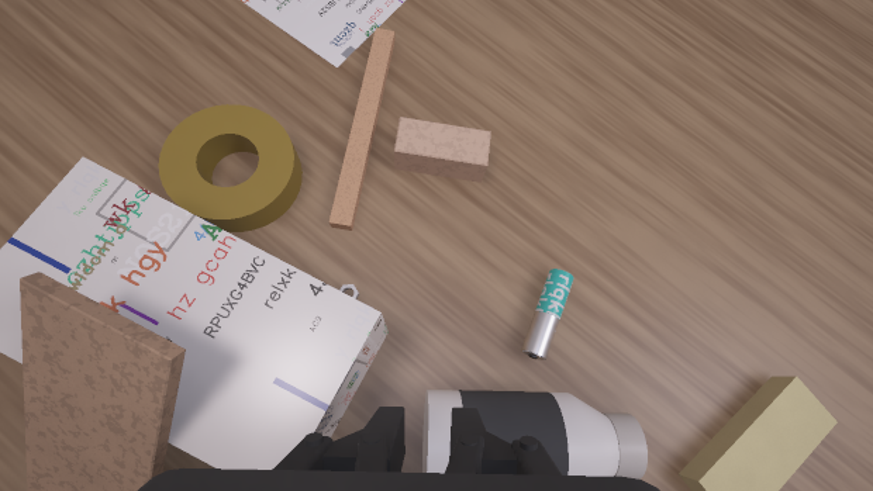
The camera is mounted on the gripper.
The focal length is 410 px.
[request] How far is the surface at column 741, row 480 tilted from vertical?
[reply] 90 degrees
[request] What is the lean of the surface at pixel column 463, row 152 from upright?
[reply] 89 degrees
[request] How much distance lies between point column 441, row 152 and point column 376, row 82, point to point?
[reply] 69 mm
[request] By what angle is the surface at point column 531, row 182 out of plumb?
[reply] 90 degrees
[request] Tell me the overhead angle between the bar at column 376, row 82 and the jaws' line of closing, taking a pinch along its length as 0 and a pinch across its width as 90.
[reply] 82 degrees
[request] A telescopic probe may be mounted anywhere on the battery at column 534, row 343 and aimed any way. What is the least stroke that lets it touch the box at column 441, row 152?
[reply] 68 mm
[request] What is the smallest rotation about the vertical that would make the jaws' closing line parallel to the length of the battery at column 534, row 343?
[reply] 68 degrees
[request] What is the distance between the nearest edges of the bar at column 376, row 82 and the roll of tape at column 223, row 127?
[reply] 23 mm
